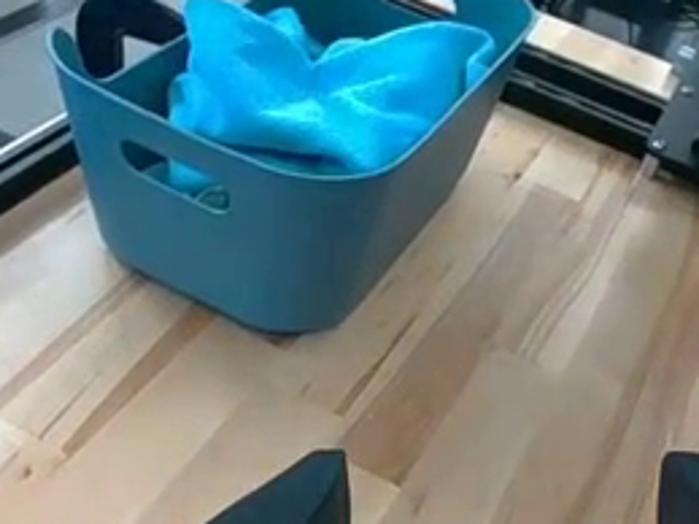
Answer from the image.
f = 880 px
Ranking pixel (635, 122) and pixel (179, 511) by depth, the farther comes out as pixel (635, 122).
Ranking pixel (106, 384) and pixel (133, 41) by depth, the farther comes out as pixel (133, 41).
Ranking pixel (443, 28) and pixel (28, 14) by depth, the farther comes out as pixel (28, 14).
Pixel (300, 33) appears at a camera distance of 22.9 inches.
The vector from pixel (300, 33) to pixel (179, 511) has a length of 12.8 inches.
